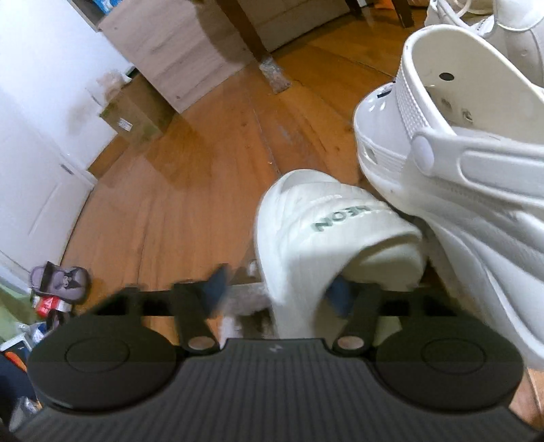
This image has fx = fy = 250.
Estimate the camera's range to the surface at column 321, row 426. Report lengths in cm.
3.5 cm
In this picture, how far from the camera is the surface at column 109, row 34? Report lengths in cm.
65.1 cm
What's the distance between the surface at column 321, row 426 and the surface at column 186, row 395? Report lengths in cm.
2.9 cm
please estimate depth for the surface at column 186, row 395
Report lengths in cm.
4.2 cm
